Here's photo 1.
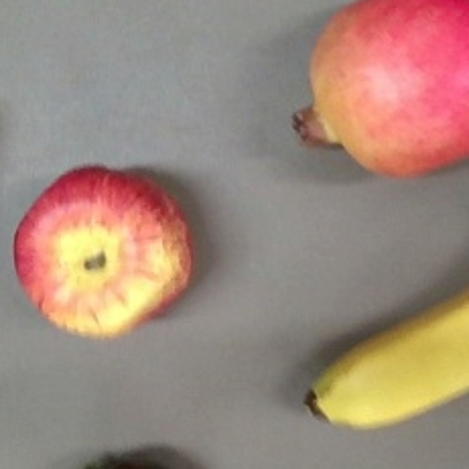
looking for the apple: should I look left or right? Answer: left
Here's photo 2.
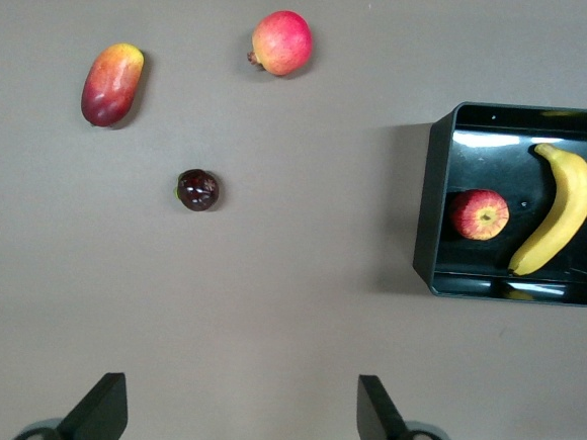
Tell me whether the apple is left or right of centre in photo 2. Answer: right
